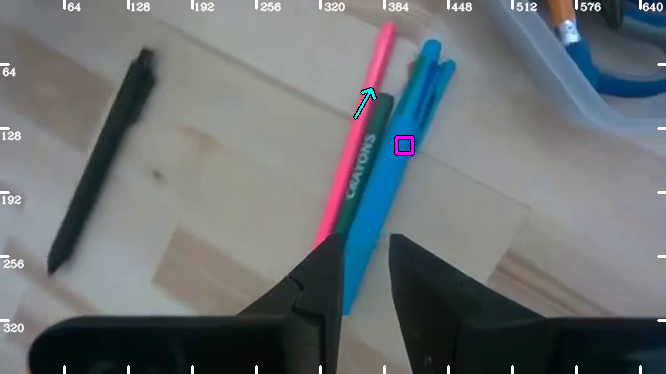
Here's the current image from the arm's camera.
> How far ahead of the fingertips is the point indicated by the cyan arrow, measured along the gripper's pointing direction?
71 mm.
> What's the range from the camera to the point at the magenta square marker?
152 mm.
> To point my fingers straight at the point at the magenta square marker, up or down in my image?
Up.
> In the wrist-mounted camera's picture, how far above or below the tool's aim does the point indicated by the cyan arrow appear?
Up: 44 mm.
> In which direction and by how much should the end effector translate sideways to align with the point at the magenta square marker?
Right: 21 mm.
